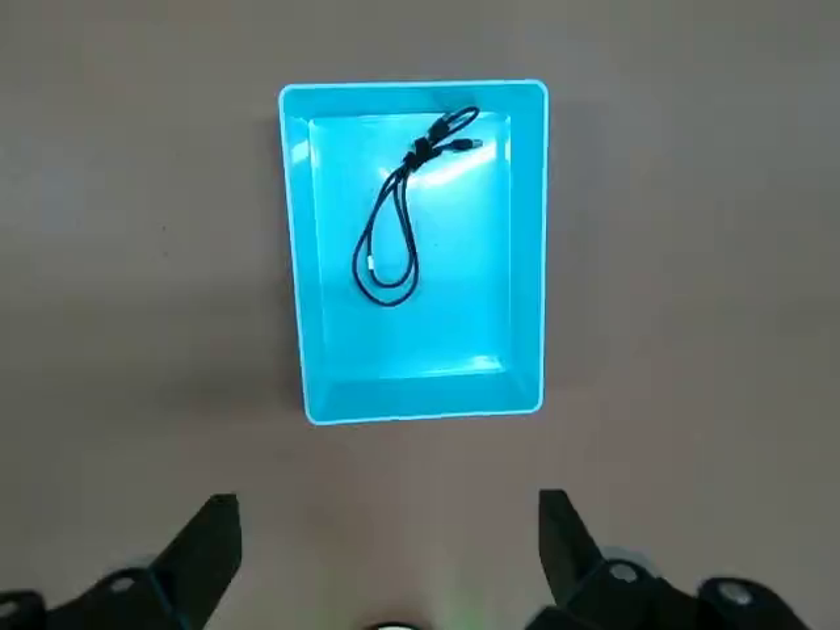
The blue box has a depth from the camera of 60.4 cm.
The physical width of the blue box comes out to 24.3 cm.
